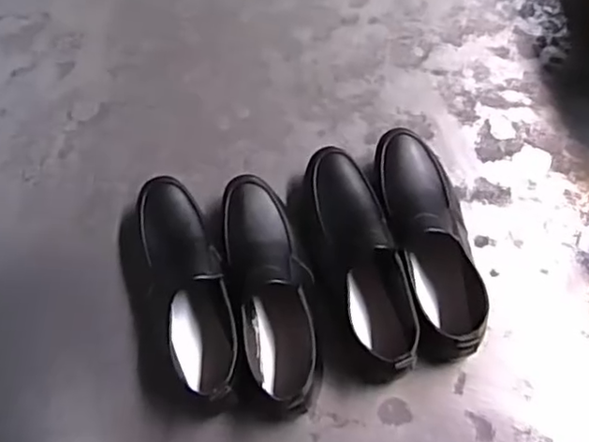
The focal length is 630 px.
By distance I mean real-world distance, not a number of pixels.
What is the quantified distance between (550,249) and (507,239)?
2.09 inches

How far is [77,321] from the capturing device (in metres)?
0.764

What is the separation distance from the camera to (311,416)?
708mm

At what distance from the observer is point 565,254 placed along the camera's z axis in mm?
780

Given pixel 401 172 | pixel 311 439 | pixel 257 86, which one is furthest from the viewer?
pixel 257 86

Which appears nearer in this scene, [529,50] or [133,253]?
[133,253]

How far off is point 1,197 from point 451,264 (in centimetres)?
59.6

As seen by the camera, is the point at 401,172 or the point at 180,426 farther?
the point at 401,172

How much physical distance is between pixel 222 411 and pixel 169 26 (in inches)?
22.44

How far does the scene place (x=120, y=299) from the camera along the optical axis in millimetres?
771

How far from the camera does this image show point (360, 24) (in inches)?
36.91

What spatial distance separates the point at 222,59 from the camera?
918 millimetres

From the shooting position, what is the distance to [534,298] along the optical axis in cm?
75.9

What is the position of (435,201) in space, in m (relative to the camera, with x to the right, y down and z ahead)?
(0.171, -0.023, 0.758)

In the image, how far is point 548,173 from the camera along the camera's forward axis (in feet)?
2.723

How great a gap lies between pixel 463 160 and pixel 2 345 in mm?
629

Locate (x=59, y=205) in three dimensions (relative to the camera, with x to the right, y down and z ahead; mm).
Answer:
(-313, -21, 835)

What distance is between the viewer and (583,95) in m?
0.889

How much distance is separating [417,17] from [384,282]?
1.405 feet

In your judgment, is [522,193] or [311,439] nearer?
[311,439]

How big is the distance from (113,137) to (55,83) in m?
0.136

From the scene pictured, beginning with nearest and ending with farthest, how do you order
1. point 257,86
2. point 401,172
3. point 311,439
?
point 311,439 < point 401,172 < point 257,86

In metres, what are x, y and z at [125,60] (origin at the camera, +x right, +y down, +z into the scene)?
(-0.251, -0.238, 0.928)
